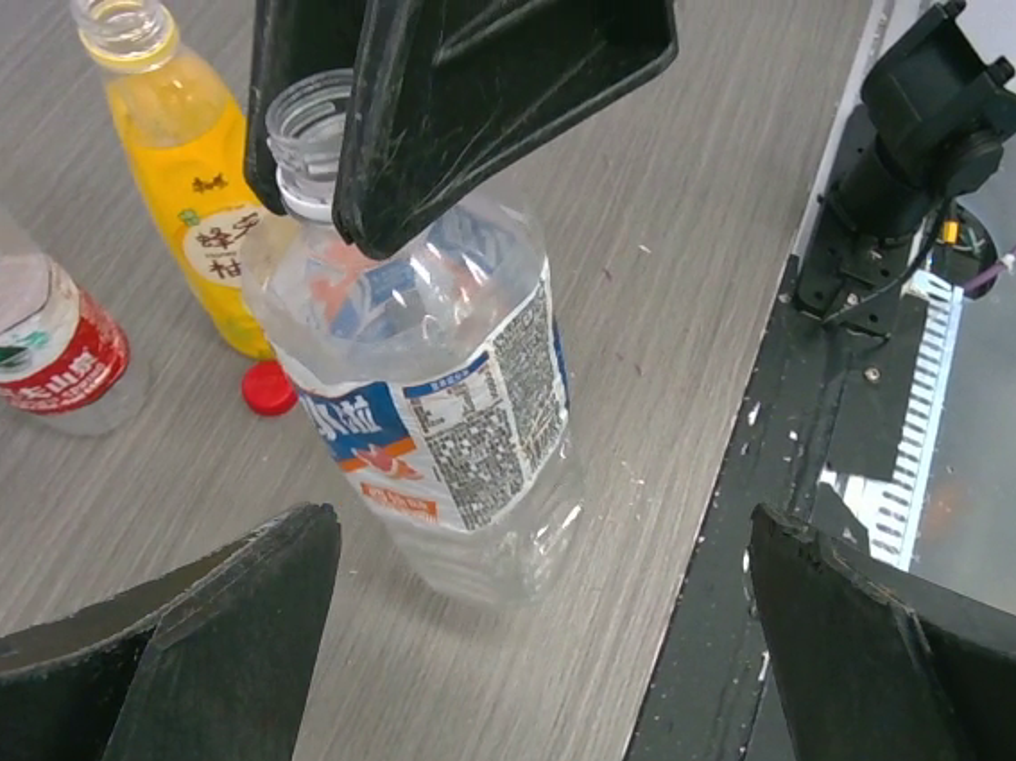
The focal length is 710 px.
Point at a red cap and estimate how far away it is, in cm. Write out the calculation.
Location: (264, 385)
Endpoints: (252, 368), (282, 413)
Size in the image = sqrt((282 - 252)**2 + (413 - 368)**2) = 54 px
Physical size ~ 3.2 cm
Depth = focal length * physical size / size in the image = 710 * 3.2 / 54 = 42.1 cm
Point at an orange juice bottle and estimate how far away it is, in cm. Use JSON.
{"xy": [187, 188], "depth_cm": 28.8}
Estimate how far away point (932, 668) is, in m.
0.078
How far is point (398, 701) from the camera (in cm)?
36.8
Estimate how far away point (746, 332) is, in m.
0.472
